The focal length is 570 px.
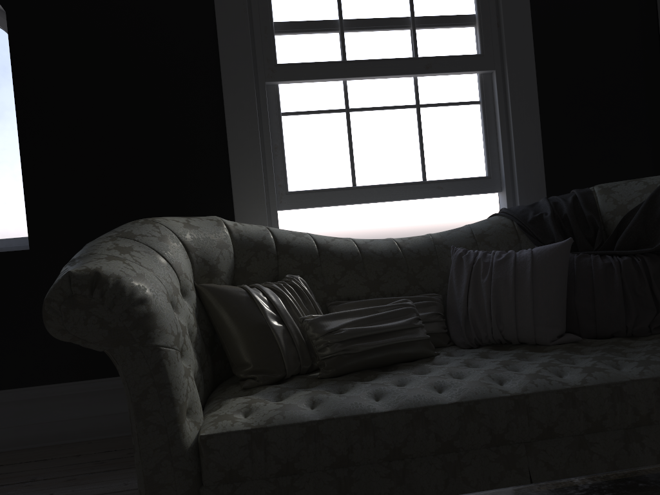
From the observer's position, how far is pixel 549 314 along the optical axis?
236 cm

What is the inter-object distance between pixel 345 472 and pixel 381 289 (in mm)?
1098

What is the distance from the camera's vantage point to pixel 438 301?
102 inches

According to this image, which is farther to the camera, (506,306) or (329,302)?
(329,302)

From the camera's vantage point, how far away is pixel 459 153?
3.45 meters

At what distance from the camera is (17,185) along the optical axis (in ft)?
11.4

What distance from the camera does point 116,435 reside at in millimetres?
3175

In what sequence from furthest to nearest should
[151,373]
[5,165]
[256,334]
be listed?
[5,165]
[256,334]
[151,373]

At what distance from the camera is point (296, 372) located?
219 cm

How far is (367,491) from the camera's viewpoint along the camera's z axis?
1723 mm

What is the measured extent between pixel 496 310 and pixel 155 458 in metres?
1.48

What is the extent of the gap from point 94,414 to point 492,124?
285 centimetres

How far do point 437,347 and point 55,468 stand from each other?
1.91 metres

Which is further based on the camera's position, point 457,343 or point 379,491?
point 457,343

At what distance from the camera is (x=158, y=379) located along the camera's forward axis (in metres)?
1.63

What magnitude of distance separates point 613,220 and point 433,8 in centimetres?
163

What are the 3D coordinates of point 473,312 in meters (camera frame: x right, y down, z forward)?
(0.62, 0.23, 2.47)

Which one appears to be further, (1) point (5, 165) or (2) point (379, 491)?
(1) point (5, 165)

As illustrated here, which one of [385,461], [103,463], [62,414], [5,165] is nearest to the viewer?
[385,461]

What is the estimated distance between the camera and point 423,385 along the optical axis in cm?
190

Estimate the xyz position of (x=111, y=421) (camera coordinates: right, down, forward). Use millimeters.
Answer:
(-1211, 901, 3173)

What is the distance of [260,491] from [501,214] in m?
1.89

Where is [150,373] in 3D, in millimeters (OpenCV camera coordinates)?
(-511, 326, 1628)
